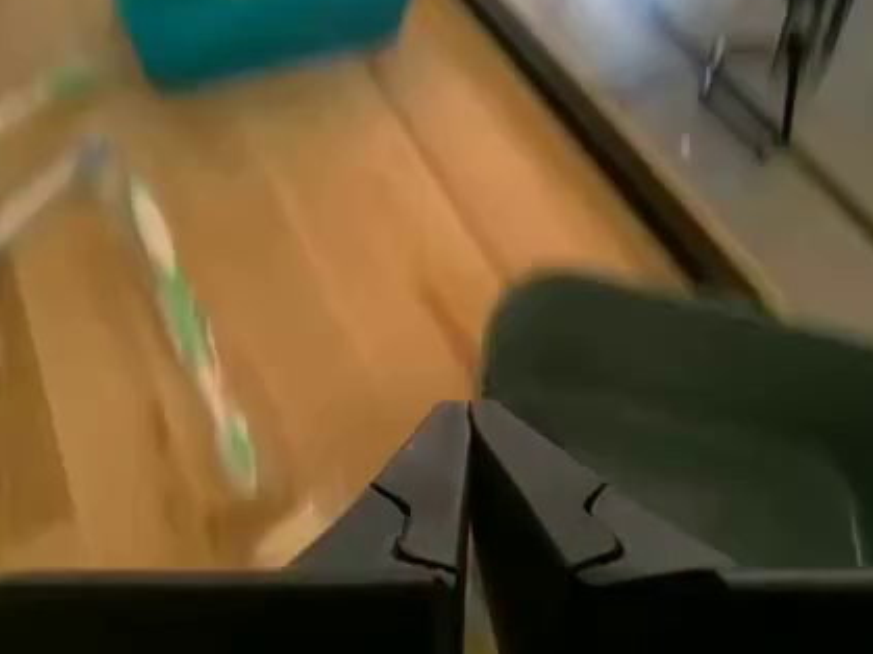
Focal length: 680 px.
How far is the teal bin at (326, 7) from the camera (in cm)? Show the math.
Physical size ≈ 17.1 cm
Edge pixels: (117, 10), (405, 10)
Apparent size = 405 − 117 = 288 px
Depth = focal length × physical size / apparent size = 680 × 17.1 / 288 = 40.4 cm
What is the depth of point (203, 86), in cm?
40.9
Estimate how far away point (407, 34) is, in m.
0.462
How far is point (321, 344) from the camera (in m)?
0.326
